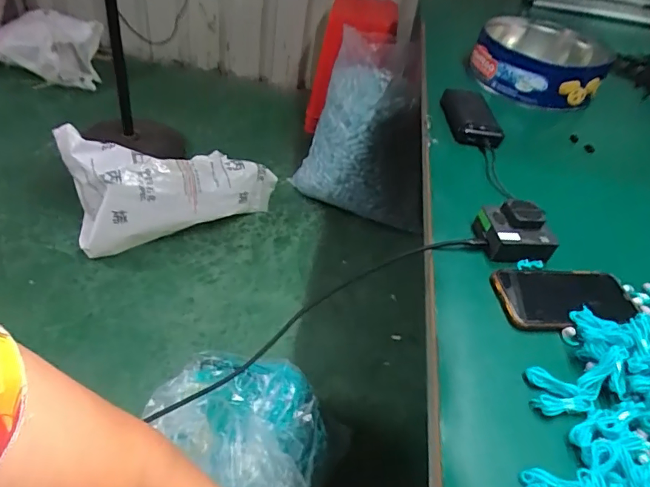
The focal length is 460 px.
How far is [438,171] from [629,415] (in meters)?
0.510

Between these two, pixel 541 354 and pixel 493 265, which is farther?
pixel 493 265

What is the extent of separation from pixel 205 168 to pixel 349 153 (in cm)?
51.5

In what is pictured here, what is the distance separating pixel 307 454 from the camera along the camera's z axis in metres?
0.905

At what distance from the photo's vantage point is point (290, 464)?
0.839 meters

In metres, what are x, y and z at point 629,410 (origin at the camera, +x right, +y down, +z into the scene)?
(0.272, 0.150, 0.417)

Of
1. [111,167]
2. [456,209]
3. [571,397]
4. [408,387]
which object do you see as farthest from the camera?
[111,167]

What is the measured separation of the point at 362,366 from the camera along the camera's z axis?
131.7cm

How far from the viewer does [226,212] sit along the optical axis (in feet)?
5.365

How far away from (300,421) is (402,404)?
1.301 ft

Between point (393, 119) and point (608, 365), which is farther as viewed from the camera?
point (393, 119)

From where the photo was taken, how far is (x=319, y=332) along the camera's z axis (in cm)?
137.6

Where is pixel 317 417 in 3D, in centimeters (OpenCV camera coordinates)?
(-1.7, 36.7, 96.1)

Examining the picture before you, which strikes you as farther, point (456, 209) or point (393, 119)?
point (393, 119)

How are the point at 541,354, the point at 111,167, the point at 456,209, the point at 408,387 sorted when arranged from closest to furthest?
the point at 541,354, the point at 456,209, the point at 408,387, the point at 111,167

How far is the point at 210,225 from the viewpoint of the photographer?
1.741 metres

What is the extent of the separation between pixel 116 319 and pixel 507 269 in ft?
3.826

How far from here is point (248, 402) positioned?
0.995 metres

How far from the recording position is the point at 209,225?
5.682 feet

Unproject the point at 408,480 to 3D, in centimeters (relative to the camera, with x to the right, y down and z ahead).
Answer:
(20.2, 57.8, 111.6)

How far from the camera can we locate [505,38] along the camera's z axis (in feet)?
3.377

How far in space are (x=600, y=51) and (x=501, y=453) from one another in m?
0.926

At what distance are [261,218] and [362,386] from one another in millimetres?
825
